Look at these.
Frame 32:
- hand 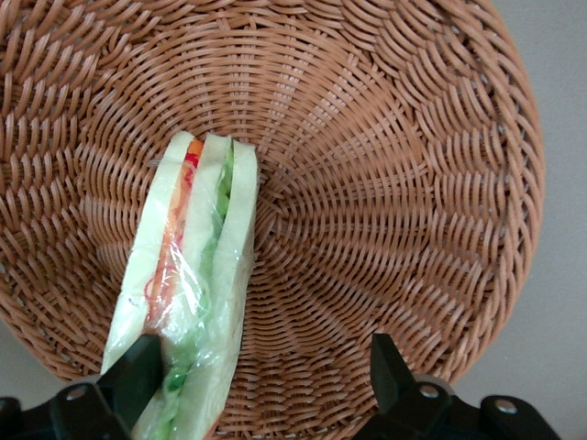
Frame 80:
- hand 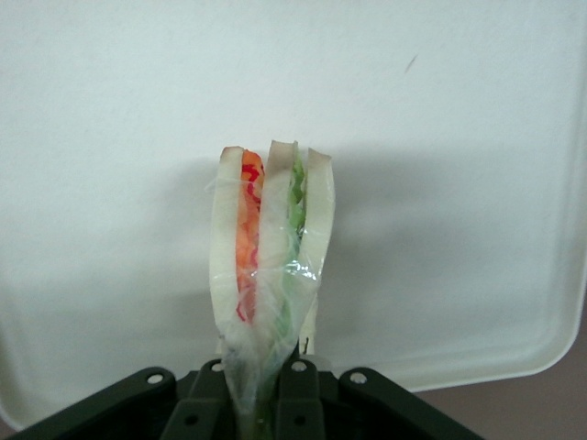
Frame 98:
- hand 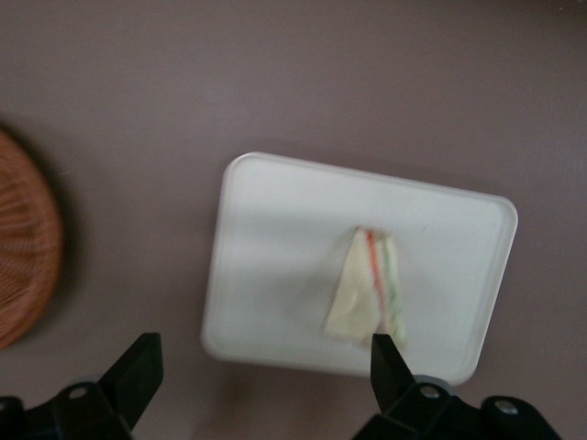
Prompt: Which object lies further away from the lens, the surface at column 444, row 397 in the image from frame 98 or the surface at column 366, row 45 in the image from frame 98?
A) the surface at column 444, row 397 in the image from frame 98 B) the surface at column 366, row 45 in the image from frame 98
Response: B

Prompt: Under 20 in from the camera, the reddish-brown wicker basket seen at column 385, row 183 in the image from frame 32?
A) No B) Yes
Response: B

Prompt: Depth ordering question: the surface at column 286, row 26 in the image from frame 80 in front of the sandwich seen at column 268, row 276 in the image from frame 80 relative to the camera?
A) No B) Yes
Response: A

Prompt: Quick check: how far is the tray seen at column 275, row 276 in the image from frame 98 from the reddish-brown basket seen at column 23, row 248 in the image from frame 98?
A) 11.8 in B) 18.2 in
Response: A

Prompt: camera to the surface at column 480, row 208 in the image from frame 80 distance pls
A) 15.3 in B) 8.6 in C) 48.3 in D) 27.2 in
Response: B

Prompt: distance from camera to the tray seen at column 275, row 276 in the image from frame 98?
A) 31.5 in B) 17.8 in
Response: B

